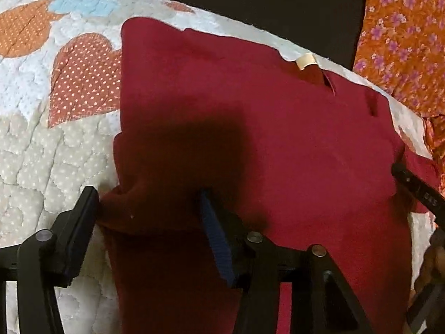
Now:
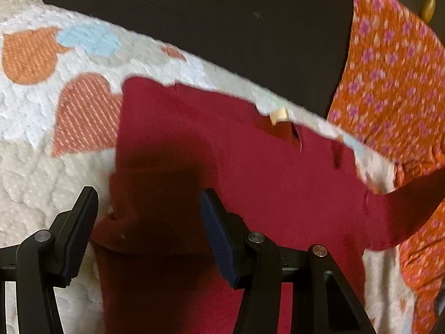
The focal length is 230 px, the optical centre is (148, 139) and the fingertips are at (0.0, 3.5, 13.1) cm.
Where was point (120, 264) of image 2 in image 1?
[133, 249]
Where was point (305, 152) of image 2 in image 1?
[338, 99]
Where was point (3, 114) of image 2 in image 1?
out of view
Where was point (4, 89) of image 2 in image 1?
out of view
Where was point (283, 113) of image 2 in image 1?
[311, 58]
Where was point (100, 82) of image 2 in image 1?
[100, 41]
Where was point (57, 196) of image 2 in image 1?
[57, 172]
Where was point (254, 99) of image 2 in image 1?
[276, 47]
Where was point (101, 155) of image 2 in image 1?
[105, 118]
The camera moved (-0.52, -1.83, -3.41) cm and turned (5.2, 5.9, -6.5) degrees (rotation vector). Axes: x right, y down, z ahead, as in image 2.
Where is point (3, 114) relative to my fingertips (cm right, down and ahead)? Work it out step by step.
In image 1: out of view, so can't triangulate
Depth: about 18.1 cm
Right of the camera: about -13.4 cm
Down from the camera: about -2.3 cm
Offset = (right, down, depth) - fingertips = (-13.4, -2.3, 18.1) - (0.0, 3.5, 13.1) = (-13.4, -5.8, 5.0) cm
Is that point where the fingertips would close? no
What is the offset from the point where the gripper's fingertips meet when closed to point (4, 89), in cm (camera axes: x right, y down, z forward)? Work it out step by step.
In image 1: out of view, so can't triangulate
Depth: about 19.3 cm
Right of the camera: about -14.4 cm
Down from the camera: about -5.0 cm
Offset = (right, down, depth) - fingertips = (-14.4, -5.0, 19.3) - (0.0, 3.5, 13.1) = (-14.4, -8.5, 6.2) cm
Is that point where the fingertips would close? no
